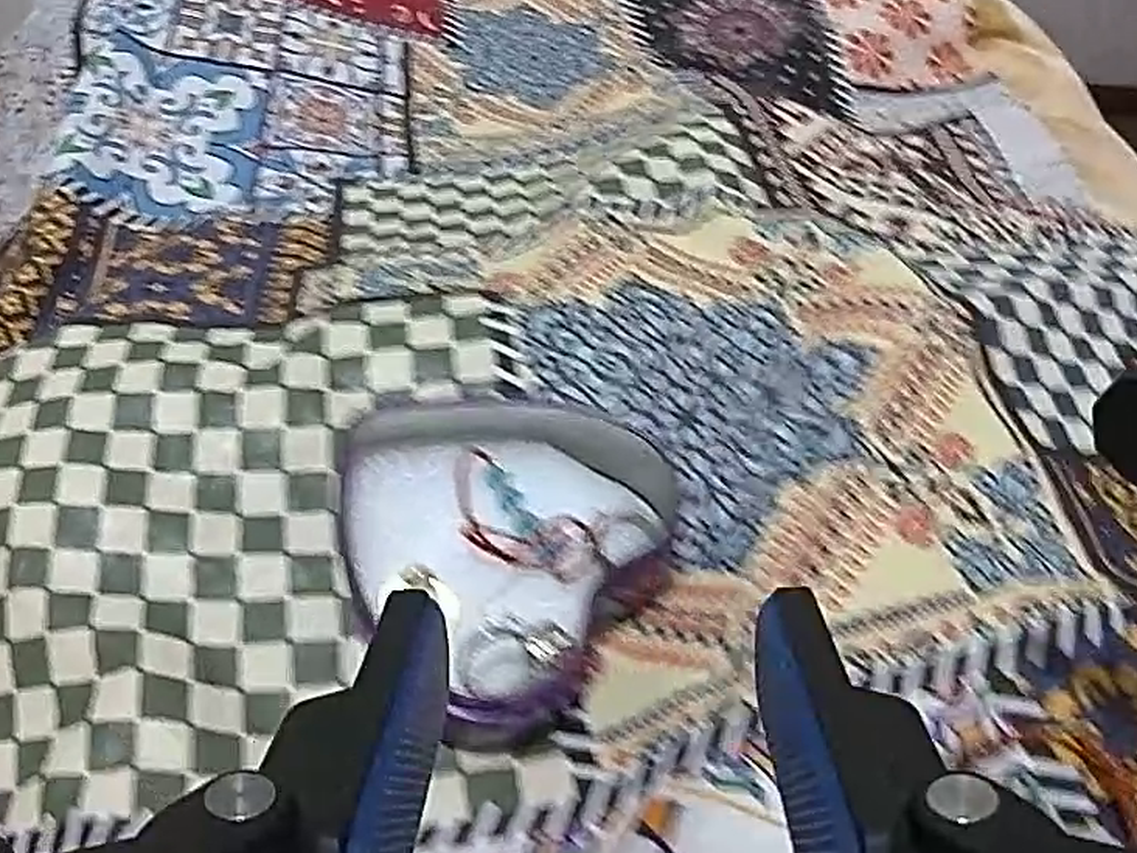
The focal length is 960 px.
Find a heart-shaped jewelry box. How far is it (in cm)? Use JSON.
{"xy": [404, 494], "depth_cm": 27.1}
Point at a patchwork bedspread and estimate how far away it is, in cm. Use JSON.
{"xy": [168, 494], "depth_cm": 27.5}
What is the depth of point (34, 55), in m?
0.50
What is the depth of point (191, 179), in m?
0.46
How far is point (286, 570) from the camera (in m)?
0.27
